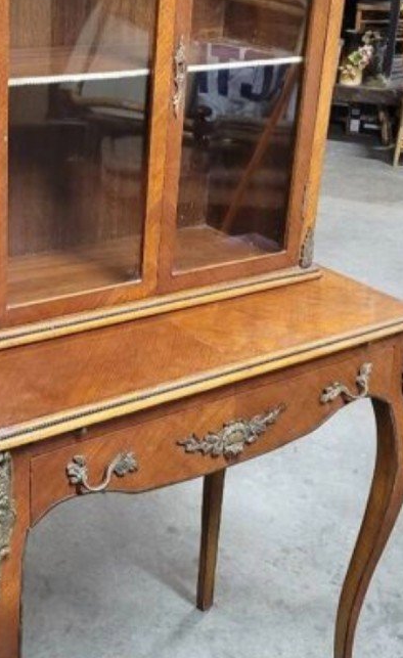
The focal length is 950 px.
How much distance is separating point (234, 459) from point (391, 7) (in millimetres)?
4899

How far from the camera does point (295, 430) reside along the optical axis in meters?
1.35

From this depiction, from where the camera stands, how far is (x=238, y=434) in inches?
50.0

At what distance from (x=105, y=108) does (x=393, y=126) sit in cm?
526

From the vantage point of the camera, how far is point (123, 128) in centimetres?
124

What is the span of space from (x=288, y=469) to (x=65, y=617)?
81cm

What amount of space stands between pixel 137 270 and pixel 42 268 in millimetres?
130

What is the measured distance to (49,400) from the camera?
3.51ft

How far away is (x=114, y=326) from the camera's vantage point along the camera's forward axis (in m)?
1.27

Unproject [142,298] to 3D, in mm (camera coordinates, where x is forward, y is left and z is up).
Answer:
(1303, 81, 42)

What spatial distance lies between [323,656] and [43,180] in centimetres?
111

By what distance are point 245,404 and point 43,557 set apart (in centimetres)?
96

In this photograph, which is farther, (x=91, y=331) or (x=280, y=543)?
(x=280, y=543)

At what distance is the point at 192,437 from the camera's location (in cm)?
122

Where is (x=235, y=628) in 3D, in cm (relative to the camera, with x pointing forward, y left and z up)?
(189, -7, -59)

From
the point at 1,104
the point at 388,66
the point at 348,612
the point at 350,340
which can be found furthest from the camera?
the point at 388,66

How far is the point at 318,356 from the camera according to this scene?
51.0 inches

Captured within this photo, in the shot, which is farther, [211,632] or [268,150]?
[211,632]

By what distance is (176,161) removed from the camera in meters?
1.27

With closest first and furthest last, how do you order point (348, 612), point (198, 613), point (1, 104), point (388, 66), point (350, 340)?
point (1, 104) < point (350, 340) < point (348, 612) < point (198, 613) < point (388, 66)

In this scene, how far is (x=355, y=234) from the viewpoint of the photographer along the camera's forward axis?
4.38 meters

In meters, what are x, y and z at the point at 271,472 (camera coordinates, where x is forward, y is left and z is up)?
(2.45, -0.18, -0.37)

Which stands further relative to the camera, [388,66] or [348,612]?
[388,66]
